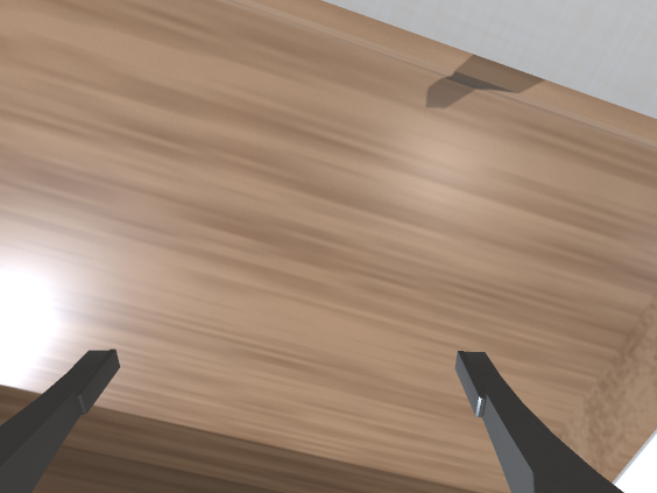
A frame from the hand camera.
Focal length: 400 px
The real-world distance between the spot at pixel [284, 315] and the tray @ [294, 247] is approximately 2.9 cm.
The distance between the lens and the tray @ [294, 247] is 14.6 cm.
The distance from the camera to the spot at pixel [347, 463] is 18.8 cm.
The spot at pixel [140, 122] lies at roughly 12.8 cm from the camera.
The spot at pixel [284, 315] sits 15.7 cm from the camera.
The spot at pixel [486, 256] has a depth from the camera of 14.8 cm.
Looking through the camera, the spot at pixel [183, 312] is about 15.6 cm away.
